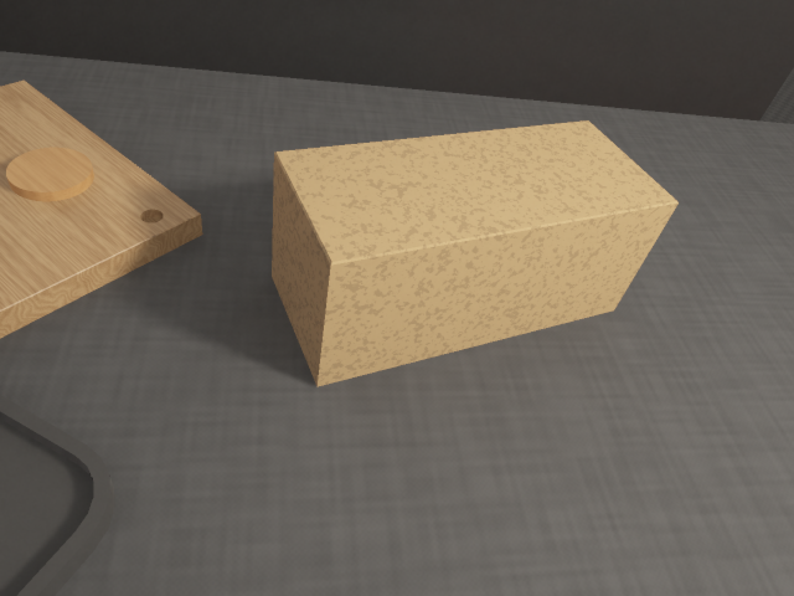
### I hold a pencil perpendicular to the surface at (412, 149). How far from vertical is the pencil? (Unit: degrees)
About 0 degrees.

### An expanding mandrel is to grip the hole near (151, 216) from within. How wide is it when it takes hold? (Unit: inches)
About 0.5 in.

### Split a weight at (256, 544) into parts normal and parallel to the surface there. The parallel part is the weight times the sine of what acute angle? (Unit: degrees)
About 0 degrees.

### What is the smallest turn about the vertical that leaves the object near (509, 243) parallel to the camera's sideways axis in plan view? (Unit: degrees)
About 24 degrees.

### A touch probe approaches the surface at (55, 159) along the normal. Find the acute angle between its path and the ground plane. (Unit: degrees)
About 90 degrees.

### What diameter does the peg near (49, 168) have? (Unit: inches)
About 1.7 in.

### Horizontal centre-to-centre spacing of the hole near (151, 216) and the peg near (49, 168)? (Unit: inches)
About 2.5 in.

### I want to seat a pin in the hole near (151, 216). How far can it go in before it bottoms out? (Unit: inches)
About 0.2 in.

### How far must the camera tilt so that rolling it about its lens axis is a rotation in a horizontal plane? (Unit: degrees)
About 45 degrees.

